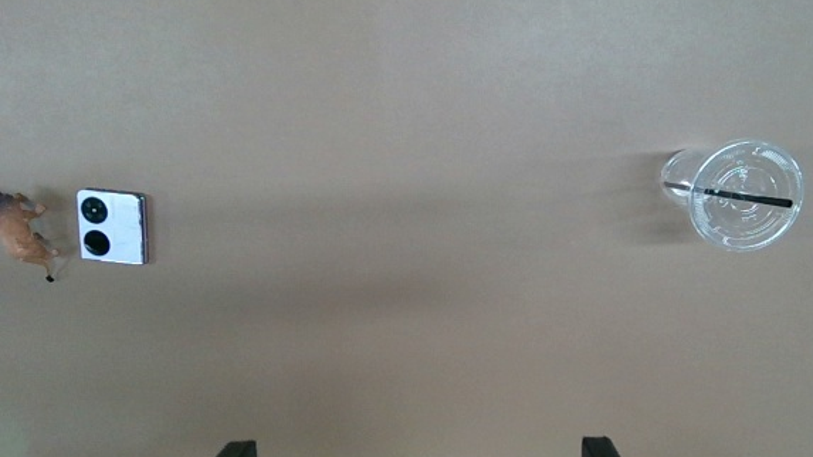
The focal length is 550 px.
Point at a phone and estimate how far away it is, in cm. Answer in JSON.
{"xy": [114, 226], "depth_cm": 64.0}
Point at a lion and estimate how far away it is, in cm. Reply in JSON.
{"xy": [23, 232], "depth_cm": 63.7}
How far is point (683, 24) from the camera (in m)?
0.569
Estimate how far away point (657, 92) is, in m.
0.587
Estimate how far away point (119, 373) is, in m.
0.707
